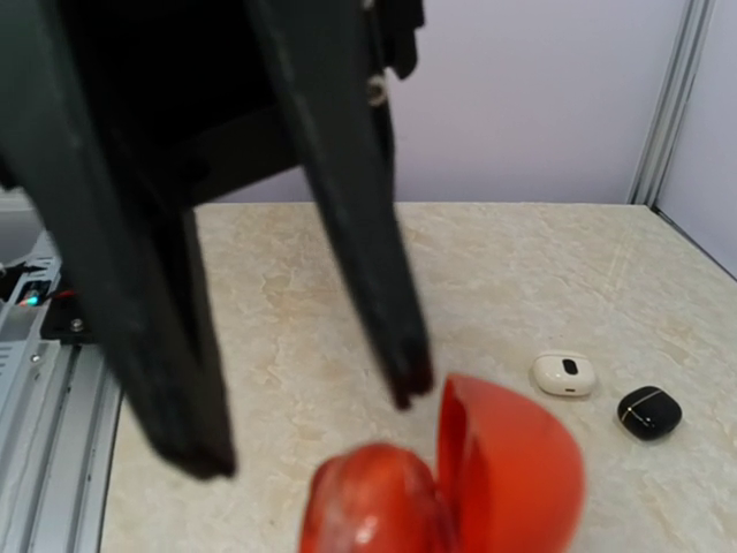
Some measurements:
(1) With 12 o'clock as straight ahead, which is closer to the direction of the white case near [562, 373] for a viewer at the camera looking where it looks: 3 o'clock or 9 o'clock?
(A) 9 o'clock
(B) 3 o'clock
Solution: (B)
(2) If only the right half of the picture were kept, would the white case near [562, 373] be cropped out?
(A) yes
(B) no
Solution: (B)
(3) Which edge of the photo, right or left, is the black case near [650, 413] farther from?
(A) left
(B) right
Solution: (A)
